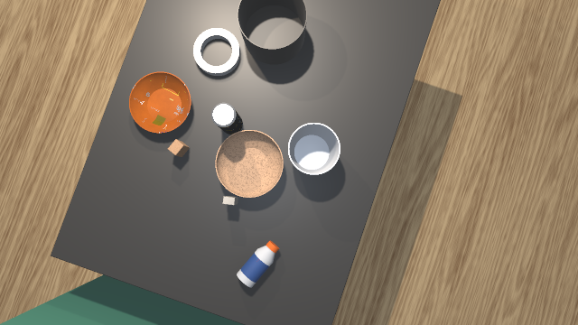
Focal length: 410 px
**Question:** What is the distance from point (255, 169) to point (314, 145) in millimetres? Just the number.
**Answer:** 155

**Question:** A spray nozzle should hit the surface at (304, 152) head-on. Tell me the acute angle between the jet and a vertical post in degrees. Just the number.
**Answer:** 0

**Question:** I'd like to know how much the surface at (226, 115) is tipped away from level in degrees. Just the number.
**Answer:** 0

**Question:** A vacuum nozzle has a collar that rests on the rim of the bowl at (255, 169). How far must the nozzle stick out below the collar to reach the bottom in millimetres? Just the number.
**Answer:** 49

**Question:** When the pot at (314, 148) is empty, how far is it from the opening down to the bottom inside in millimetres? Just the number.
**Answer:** 99

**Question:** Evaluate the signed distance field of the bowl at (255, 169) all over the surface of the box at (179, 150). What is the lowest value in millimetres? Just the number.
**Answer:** 78

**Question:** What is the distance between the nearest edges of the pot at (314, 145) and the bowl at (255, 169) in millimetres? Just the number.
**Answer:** 17

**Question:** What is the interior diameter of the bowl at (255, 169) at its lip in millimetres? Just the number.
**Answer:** 152

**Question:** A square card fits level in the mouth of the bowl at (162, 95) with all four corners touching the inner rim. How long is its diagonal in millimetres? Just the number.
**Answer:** 142

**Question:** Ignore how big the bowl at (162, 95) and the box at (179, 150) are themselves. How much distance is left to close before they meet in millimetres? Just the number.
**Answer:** 26

